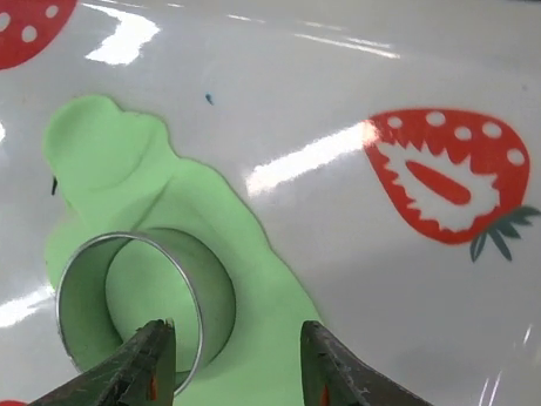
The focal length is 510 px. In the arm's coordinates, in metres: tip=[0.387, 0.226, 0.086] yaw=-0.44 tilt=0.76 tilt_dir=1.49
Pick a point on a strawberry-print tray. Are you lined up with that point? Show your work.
Strawberry-print tray: pixel (435, 124)
Spot straight below the gripper: (287, 288)
Error right in the picture ≈ 0.053 m
Error up in the picture ≈ 0.065 m
Picture right, in the arm's axes = (cos(yaw), sin(yaw)) = (cos(-0.44), sin(-0.44)) = (0.905, -0.426)
Picture up, in the arm's axes = (-sin(yaw), cos(yaw)) = (0.426, 0.905)
Move = error right × picture right + error up × picture up = 0.053 × (0.905, -0.426) + 0.065 × (0.426, 0.905) = (0.076, 0.036) m
Target = tip + move = (0.387, 0.226) + (0.076, 0.036) = (0.463, 0.262) m
Distance to move = √(0.076² + 0.036²) = 0.084 m
Lined up (within 0.02 m)? 0.084 ≥ 0.02, so no
